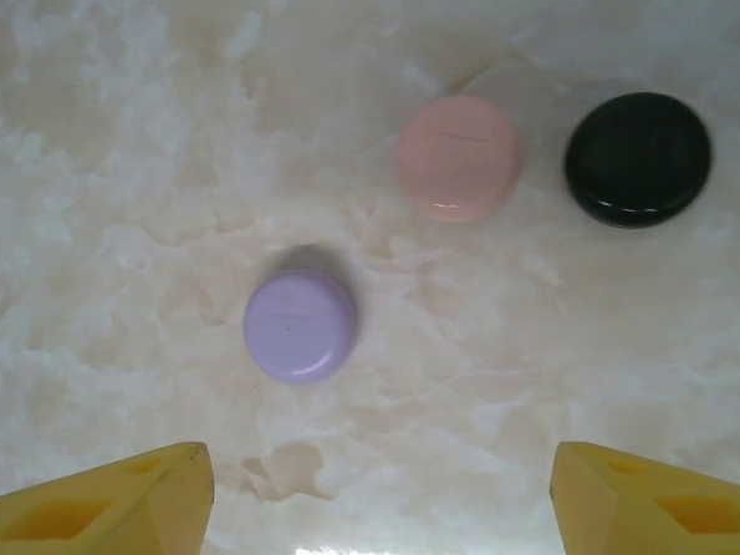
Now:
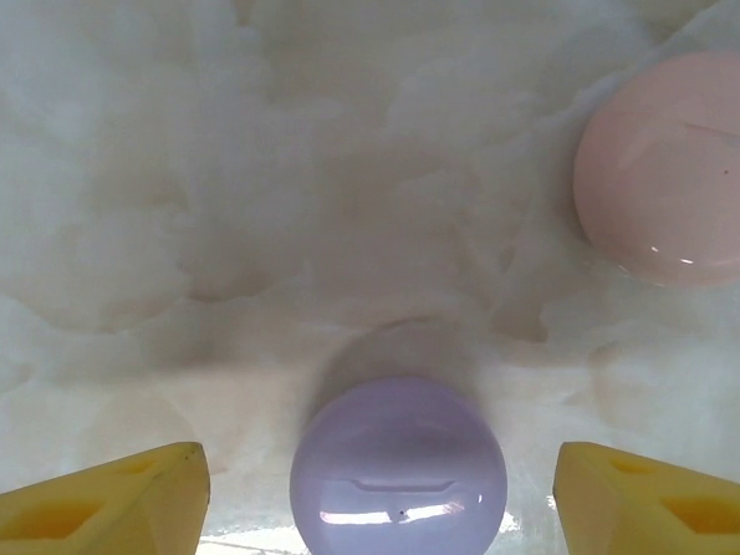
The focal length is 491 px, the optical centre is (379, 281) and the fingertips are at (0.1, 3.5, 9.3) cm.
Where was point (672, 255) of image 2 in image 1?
[444, 204]
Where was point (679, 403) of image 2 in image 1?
[474, 303]
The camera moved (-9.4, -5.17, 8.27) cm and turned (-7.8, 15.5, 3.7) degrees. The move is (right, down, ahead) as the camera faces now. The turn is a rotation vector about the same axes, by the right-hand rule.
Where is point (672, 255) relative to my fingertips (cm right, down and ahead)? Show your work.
Same point in image 1: (444, 204)
Lens distortion: small
Corrected for the turn = (444, 204) rotated by (7.8, -15.5, -3.7) degrees = (303, 133)
Shift in x = 303 - 672 = -369 px
Pixels from centre = 303 - 379 = -76 px
Depth = (focal length * move right - pixels from centre * move ahead) / shift = (491 * (-9.4) - (-76) * 8.27) / (-369) = (-4615.4 - (-628.52)) / (-369) = -3986.88 / (-369) = 10.8 cm
Right of the camera = (x - centre x) * depth / focal length = (672 - 379) * 10.8 / 491 = 6.4 cm
Down from the camera = (y - centre y) * depth / focal length = (255 - 281) * 10.8 / 491 = -0.6 cm
From the fingertips = (right, down, depth) - fingertips = (6.4, -0.6, 10.8) - (0.1, 3.5, 9.3) = (6.3, -4.1, 1.5) cm
Between the fingers? no
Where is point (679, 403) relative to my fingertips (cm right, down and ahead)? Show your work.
Same point in image 1: (474, 303)
Lens distortion: small
Corrected for the turn = (474, 303) rotated by (7.8, -15.5, -3.7) degrees = (339, 234)
Shift in x = 339 - 679 = -340 px
Pixels from centre = 339 - 379 = -40 px
Depth = (focal length * move right - pixels from centre * move ahead) / shift = (491 * (-9.4) - (-40) * 8.27) / (-340) = (-4615.4 - (-330.8)) / (-340) = -4284.6 / (-340) = 12.6 cm
Right of the camera = (x - centre x) * depth / focal length = (679 - 379) * 12.6 / 491 = 7.7 cm
Down from the camera = (y - centre y) * depth / focal length = (403 - 281) * 12.6 / 491 = 3.1 cm
From the fingertips = (right, down, depth) - fingertips = (7.7, 3.1, 12.6) - (0.1, 3.5, 9.3) = (7.6, -0.4, 3.3) cm
Between the fingers? no
